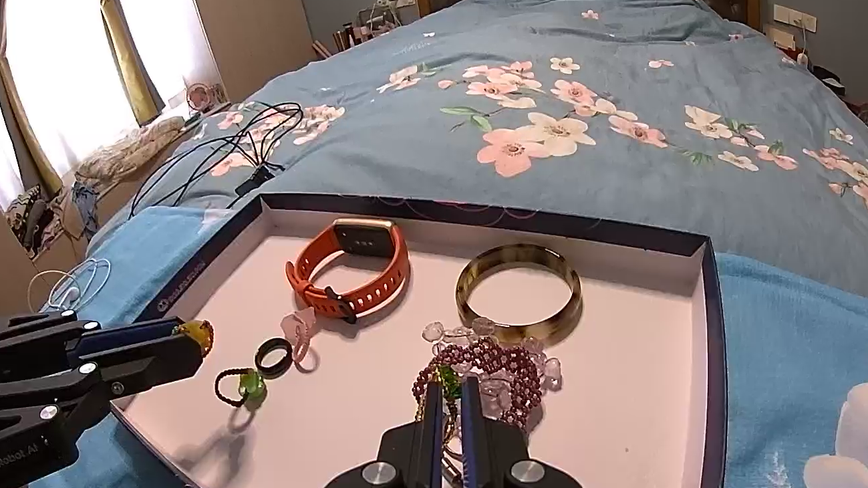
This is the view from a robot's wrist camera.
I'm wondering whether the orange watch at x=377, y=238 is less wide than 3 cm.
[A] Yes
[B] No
[B]
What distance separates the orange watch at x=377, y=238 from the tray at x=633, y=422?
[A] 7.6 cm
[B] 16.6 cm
[B]
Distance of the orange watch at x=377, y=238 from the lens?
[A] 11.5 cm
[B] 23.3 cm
[B]
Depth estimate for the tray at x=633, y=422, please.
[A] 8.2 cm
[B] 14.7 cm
[B]
